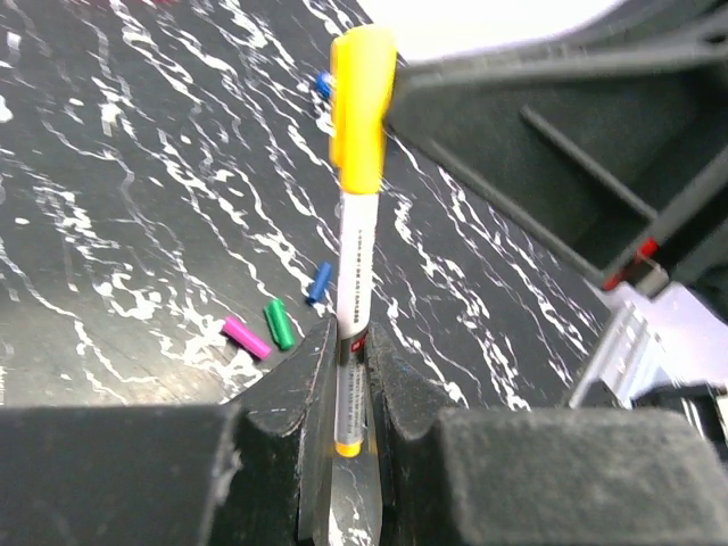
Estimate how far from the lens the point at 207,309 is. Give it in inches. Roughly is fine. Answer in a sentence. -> The distance between the lens and the point at 207,309 is 14 inches.
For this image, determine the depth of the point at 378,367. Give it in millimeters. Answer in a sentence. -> The point at 378,367 appears at a camera distance of 101 millimeters.
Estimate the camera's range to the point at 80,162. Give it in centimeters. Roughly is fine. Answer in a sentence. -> The range from the camera to the point at 80,162 is 35 centimeters.
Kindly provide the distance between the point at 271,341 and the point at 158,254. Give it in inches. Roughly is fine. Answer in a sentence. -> The Euclidean distance from the point at 271,341 to the point at 158,254 measures 4 inches.
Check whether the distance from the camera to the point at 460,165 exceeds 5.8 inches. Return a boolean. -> False
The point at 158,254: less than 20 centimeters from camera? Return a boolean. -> False
